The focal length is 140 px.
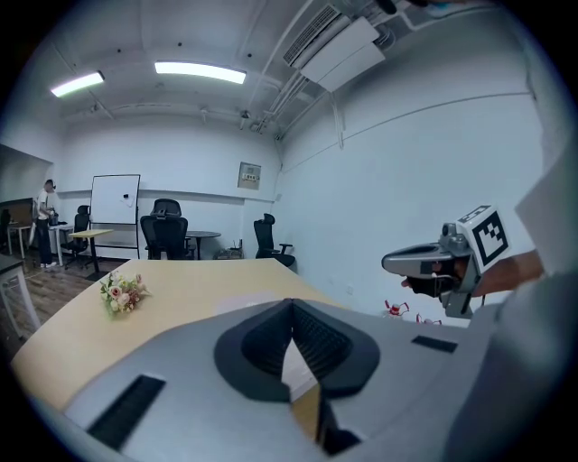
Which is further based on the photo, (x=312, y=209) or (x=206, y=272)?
(x=312, y=209)

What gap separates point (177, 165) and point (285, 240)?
258.0 cm

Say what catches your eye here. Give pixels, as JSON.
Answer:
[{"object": "whiteboard", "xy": [115, 198]}]

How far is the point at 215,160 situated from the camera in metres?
2.321

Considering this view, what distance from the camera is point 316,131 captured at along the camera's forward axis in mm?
1876

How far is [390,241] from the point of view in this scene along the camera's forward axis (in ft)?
3.329

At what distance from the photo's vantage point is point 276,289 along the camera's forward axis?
0.567 meters

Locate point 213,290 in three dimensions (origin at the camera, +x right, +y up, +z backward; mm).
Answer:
(-309, -235, -485)

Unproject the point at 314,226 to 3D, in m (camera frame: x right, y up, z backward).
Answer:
(0.355, 0.091, -1.914)

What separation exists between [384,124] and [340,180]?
790 mm

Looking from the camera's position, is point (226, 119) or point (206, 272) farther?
point (226, 119)

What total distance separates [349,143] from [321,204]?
848 mm

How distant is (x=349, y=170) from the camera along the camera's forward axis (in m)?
1.387

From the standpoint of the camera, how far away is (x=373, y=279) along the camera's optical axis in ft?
3.696

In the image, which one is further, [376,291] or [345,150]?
[345,150]

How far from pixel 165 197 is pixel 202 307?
9.263ft

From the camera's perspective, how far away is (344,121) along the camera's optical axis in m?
1.398

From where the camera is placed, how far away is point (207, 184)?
7.613ft
